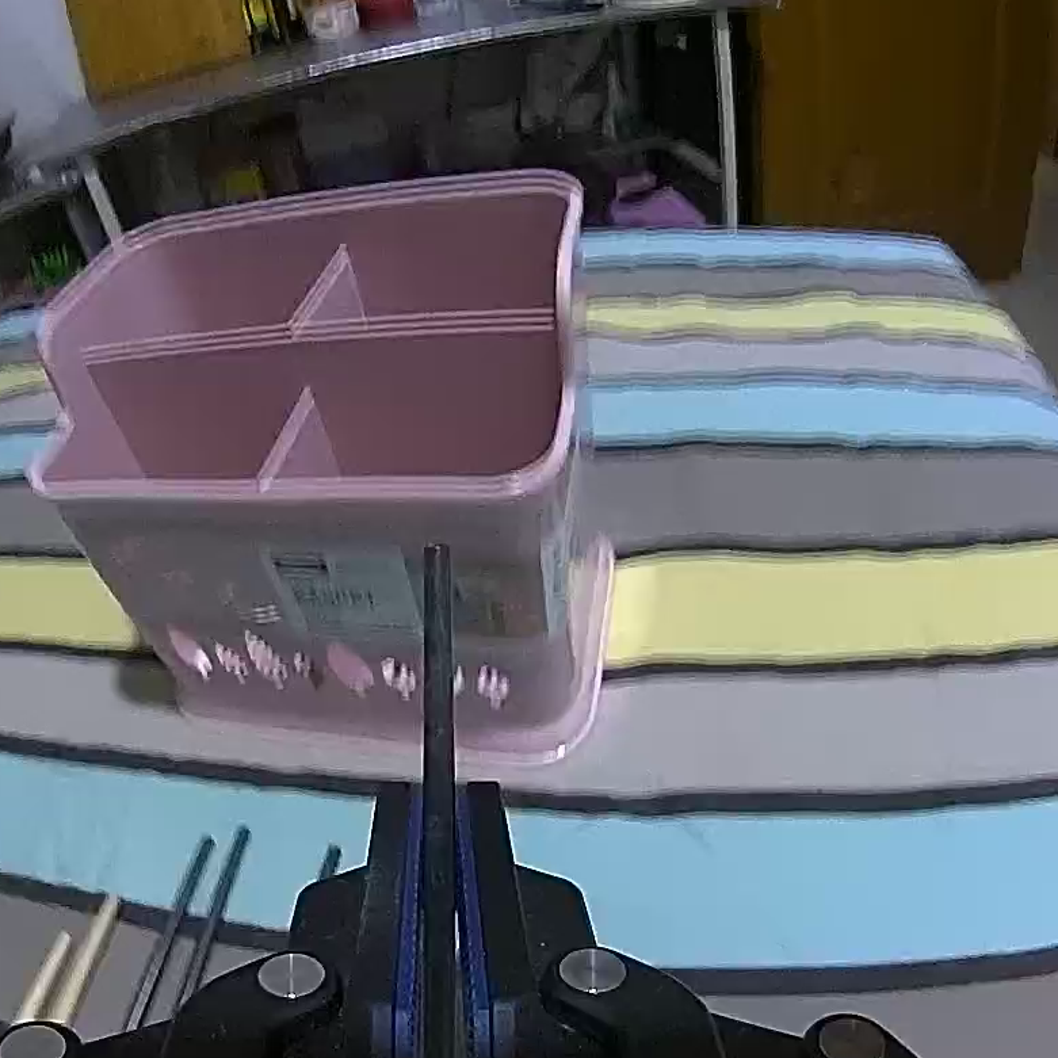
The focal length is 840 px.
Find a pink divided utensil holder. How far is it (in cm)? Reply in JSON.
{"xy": [302, 390], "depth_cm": 22.0}
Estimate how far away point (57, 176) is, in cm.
100.8
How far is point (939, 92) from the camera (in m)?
1.230
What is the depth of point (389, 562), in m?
0.198
